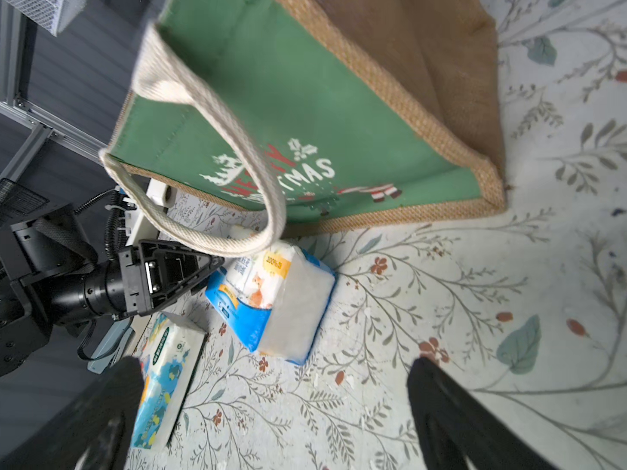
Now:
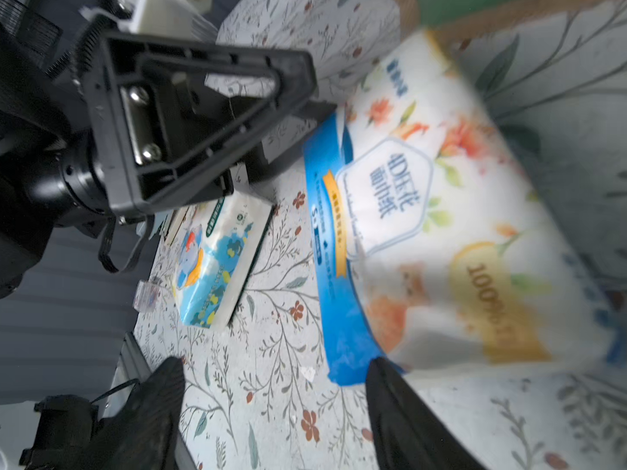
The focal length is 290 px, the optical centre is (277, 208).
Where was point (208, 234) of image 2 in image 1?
[154, 362]
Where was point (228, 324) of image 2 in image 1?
[168, 444]
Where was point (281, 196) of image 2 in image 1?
[211, 326]
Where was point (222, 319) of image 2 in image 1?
[162, 439]
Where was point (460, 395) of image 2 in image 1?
[294, 447]
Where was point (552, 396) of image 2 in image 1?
[324, 432]
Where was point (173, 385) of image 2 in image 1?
on the gripper
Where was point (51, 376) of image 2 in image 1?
out of view
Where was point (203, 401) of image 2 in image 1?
out of view
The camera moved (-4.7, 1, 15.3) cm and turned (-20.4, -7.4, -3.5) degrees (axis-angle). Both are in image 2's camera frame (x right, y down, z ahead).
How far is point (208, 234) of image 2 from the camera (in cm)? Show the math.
Match in image 1: (154, 362)
Lens distortion: small, but non-square pixels can throw off triangulation
Depth by eye ≈ 29.2 cm
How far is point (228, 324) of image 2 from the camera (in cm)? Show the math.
Match in image 1: (168, 444)
Lens distortion: small, but non-square pixels can throw off triangulation
Depth by eye ≈ 32.3 cm
